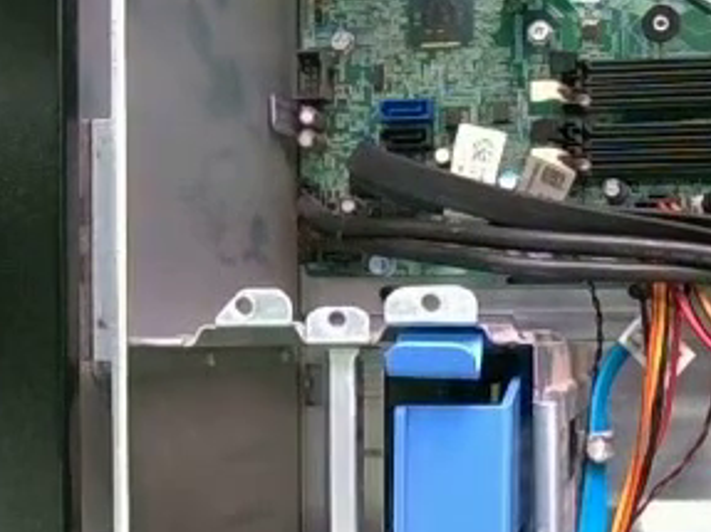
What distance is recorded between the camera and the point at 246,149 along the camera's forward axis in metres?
0.31

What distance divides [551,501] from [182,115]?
14.5cm

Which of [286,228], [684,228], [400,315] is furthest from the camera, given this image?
[286,228]

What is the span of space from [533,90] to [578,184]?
1.28 inches

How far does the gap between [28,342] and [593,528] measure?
0.14 m

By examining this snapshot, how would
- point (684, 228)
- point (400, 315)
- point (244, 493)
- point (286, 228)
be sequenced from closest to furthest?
point (400, 315), point (684, 228), point (244, 493), point (286, 228)

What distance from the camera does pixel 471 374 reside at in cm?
17.5

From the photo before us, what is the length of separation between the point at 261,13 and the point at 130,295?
0.16 meters

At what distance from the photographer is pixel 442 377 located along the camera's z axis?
177 millimetres

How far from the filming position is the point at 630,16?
31.4 cm

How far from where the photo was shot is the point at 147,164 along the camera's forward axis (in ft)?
0.82

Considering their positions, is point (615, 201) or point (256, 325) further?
point (615, 201)

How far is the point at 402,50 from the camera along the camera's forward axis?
0.34 metres

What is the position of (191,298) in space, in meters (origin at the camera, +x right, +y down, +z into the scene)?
(-0.042, 0.009, 0.270)

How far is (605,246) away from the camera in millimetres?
242

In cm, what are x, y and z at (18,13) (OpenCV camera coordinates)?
(-5.9, -4.5, 19.1)

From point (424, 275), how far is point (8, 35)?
0.17 m

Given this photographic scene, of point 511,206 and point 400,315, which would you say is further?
point 511,206

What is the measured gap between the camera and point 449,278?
1.087ft

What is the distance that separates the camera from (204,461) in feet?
0.90

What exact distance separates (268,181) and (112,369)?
0.14 metres

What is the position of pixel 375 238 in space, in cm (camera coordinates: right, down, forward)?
(0.6, -0.7, 27.3)

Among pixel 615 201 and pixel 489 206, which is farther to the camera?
pixel 615 201
